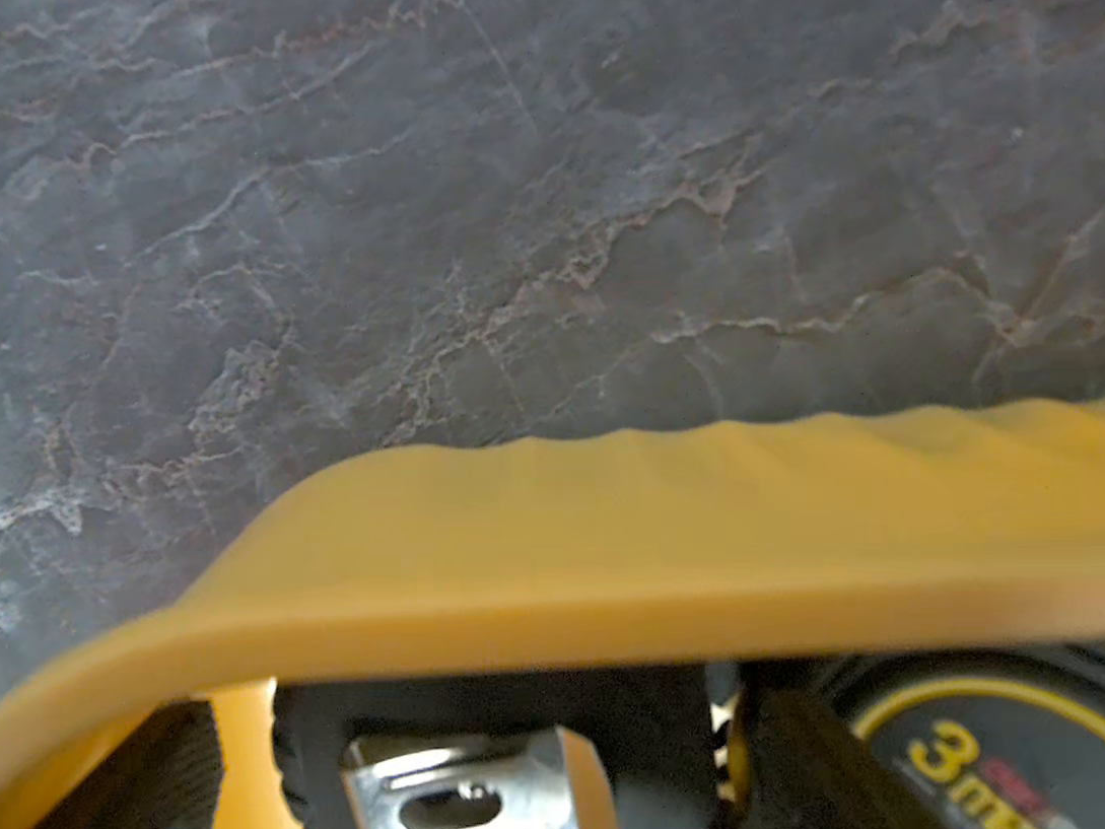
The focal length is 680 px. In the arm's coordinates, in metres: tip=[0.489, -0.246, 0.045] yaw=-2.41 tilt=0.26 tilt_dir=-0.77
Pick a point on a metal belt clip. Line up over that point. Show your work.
Metal belt clip: pixel (456, 801)
Spot straight below the gripper: (472, 743)
Offset right in the picture ≈ -0.001 m
Offset up in the picture ≈ 0.000 m
Picture right, in the arm's axes = (cos(yaw), sin(yaw)) = (cos(-2.41), sin(-2.41)) = (-0.744, -0.668)
Picture up, in the arm's axes = (-sin(yaw), cos(yaw)) = (0.668, -0.744)
Move = offset right × picture right + offset up × picture up = -0.001 × (-0.744, -0.668) + 0.000 × (0.668, -0.744) = (0.001, 0.001) m
Target = tip + move = (0.489, -0.246) + (0.001, 0.001) = (0.490, -0.245) m
Distance to move = √(0.001² + 0.001²) = 0.001 m
Lined up to begin with (within 0.02 m)? 0.001 < 0.02, so yes
